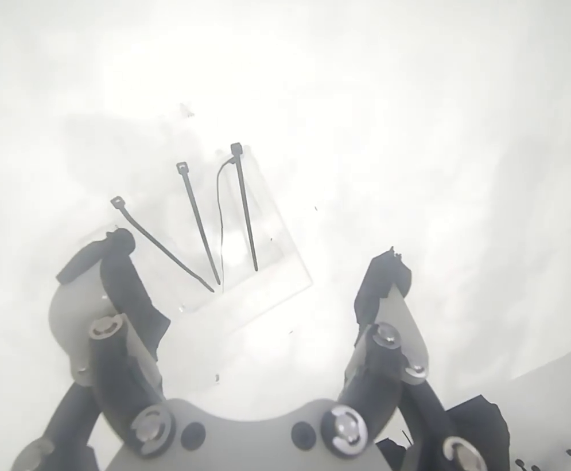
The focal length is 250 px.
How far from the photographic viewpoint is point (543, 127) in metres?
0.250

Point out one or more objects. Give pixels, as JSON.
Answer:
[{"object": "zip ties", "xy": [197, 223]}, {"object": "clear sheet", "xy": [279, 290]}, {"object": "end tie", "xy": [246, 211]}]

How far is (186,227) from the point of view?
164 millimetres

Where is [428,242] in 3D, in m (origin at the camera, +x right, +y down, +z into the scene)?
(0.126, 0.008, 0.247)

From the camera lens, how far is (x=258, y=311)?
205 millimetres

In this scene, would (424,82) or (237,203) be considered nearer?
(237,203)

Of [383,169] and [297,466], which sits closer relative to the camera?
[297,466]

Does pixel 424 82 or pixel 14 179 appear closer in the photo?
pixel 14 179

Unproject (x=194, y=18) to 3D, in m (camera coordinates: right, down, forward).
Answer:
(-0.049, -0.112, 0.137)

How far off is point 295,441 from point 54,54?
0.188 metres

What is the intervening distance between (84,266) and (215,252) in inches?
3.64

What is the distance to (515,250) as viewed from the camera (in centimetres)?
29.4

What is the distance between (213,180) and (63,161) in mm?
82

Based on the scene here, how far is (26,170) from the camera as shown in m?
0.124

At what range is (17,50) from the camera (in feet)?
0.369

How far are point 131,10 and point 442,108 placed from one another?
0.206 metres

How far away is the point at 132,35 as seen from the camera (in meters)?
0.128

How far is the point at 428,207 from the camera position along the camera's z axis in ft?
0.769
